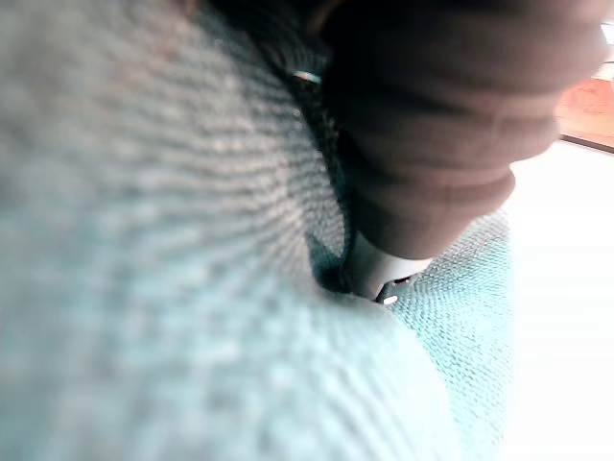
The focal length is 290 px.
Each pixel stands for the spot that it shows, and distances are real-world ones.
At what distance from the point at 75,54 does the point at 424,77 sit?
4.6 centimetres

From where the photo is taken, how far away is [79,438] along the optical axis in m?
0.03

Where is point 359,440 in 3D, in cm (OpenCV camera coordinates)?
(0.7, 3.1, 4.4)

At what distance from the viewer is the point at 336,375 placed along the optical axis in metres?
0.05

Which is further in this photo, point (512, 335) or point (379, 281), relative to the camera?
point (512, 335)

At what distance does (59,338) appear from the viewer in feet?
0.10

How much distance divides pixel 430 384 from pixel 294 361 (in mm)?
49

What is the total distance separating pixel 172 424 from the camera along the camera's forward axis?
0.03 m

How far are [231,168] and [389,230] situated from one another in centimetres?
3.8

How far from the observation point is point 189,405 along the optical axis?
0.03 metres

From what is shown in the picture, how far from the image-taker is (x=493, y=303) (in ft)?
0.34

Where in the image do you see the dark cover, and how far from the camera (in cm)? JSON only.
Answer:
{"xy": [451, 115], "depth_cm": 5.0}

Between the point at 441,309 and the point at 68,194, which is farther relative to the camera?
the point at 441,309

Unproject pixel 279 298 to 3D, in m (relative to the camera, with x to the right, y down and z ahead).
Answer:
(-0.005, 0.010, 0.047)

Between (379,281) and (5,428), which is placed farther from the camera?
(379,281)

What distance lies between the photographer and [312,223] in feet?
0.21

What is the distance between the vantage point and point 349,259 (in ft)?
0.25

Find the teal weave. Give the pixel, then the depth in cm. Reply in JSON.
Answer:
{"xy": [144, 241], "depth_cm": 3.6}

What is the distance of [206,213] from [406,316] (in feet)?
0.23
